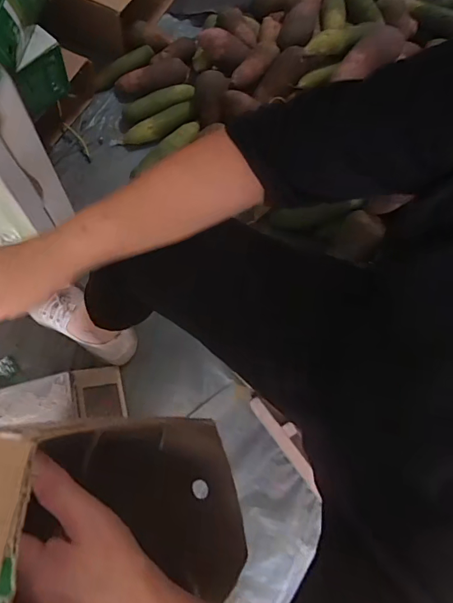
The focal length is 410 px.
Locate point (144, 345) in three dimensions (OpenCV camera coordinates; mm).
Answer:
(-163, 67, 802)

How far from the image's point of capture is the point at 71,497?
295 millimetres

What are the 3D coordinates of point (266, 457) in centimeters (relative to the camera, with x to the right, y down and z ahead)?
(4.6, 23.3, 81.5)

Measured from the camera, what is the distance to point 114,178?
0.85m

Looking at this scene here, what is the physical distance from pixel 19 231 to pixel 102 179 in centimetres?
33.1

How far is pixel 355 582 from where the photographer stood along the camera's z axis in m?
0.50

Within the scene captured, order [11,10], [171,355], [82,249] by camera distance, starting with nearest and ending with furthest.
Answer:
[82,249], [11,10], [171,355]

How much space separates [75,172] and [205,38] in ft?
1.48

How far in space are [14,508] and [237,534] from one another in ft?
1.25

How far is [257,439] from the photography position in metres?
0.82

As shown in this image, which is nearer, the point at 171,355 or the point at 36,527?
the point at 36,527

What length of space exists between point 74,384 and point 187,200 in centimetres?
46.0

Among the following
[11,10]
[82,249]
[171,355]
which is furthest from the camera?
[171,355]

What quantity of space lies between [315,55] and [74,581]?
3.069 feet

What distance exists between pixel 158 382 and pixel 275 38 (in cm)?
83.1

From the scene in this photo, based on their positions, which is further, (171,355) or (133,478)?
(171,355)

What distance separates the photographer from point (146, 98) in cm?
88.8

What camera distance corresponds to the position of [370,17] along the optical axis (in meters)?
1.00

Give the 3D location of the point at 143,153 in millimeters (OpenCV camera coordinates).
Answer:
(-193, -346, 883)

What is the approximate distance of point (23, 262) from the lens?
272 millimetres

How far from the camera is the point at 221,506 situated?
23.57 inches

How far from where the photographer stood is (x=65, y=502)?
0.956ft

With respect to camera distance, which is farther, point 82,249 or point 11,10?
point 11,10
